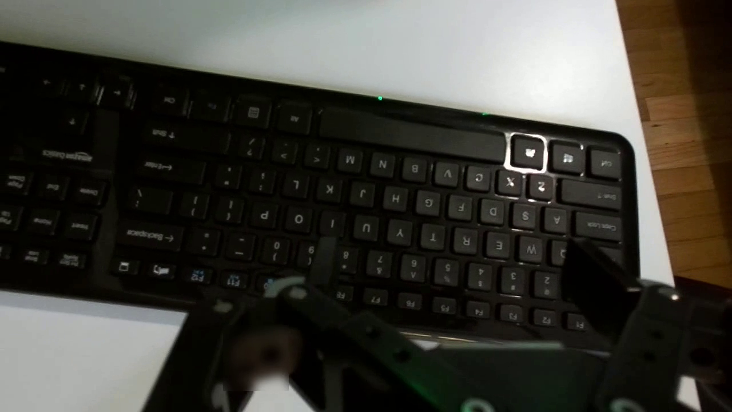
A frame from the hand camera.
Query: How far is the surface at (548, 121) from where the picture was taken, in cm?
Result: The surface at (548, 121) sits about 27.3 cm away.
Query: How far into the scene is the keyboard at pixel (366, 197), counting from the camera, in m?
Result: Maybe 0.241 m.
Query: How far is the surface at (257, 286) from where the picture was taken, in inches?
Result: Somewhere near 9.0 in.
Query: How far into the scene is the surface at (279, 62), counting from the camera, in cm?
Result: 26.7 cm or so.
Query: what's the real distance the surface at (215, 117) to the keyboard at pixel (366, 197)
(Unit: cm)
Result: Somewhere around 9.9 cm.
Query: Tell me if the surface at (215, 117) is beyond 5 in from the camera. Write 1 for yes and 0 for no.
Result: 1
